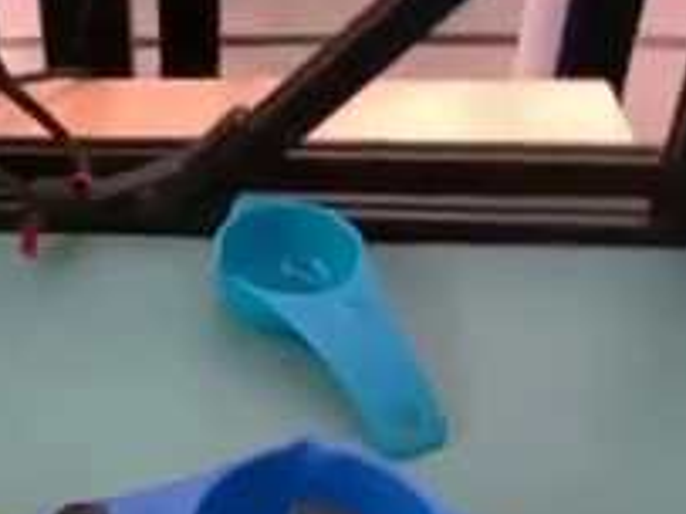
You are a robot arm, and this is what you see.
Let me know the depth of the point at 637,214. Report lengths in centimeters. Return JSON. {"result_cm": 52.1}
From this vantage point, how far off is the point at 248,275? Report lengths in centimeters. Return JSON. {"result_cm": 46.8}
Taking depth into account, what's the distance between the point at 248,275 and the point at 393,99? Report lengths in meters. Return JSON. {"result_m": 0.206}
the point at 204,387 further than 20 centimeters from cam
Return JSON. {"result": true}
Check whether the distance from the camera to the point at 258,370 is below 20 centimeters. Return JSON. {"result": false}
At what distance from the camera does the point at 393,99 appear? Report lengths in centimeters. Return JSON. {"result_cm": 63.9}
